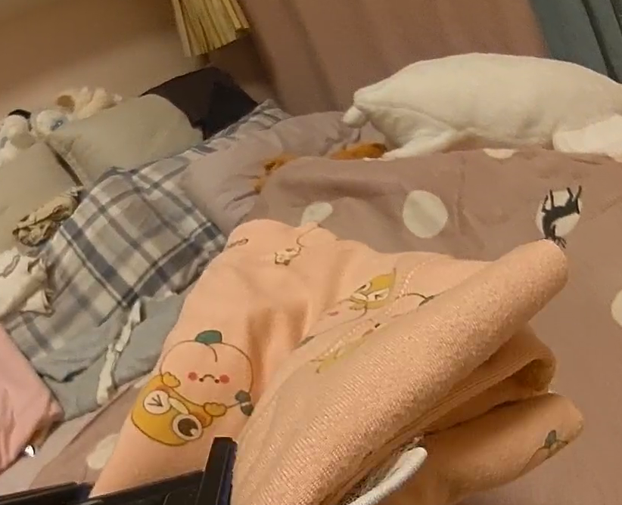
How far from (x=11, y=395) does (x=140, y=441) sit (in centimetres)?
68.0

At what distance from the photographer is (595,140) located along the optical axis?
62.3 centimetres

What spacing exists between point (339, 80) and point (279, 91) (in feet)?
0.86

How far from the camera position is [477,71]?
0.71 m

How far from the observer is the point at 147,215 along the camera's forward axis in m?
1.00

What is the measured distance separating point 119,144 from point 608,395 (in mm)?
1287

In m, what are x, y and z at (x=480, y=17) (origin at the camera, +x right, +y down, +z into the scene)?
(0.485, -0.693, 1.159)

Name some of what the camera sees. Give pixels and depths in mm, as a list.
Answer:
- peach garment [358,360]: 85 mm
- white plush goose [524,106]: 673 mm

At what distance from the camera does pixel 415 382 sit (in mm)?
77

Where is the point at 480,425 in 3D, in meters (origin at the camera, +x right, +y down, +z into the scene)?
(0.041, 0.039, 0.100)

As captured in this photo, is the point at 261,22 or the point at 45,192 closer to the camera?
the point at 45,192

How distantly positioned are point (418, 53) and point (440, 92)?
2.391 ft

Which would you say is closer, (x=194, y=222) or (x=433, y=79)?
(x=433, y=79)

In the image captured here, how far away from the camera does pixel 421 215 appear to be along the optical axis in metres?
0.64

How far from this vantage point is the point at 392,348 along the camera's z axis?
83 millimetres

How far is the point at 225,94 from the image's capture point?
150.5 cm

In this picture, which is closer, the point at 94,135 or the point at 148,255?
the point at 148,255

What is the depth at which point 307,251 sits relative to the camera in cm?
20.6
